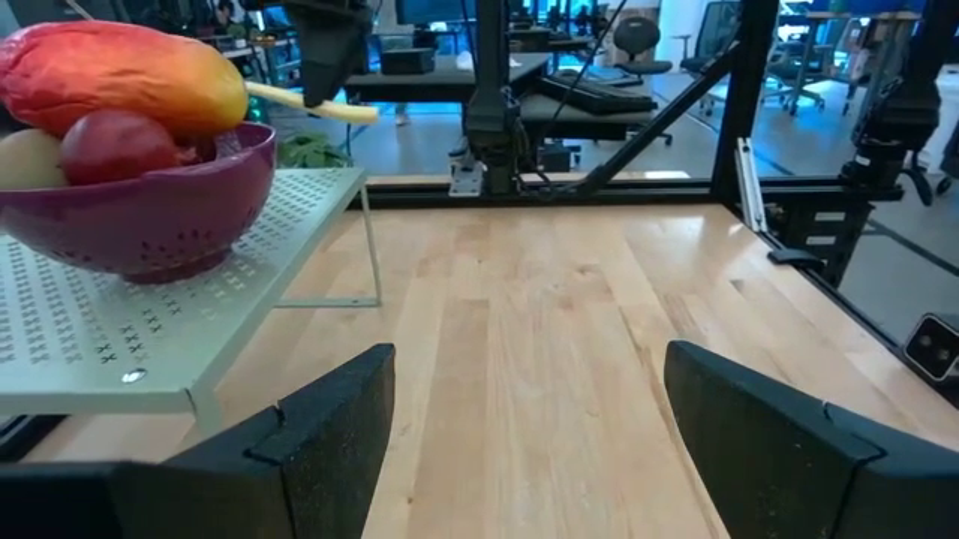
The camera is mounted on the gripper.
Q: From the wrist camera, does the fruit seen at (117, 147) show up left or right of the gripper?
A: left
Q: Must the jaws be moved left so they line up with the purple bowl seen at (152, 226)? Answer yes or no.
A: yes
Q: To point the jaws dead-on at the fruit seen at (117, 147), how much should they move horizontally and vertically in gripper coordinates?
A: left 0.174 m / up 0.036 m
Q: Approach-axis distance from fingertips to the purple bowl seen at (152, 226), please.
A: 0.123 m
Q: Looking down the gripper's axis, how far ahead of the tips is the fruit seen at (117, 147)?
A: 0.124 m
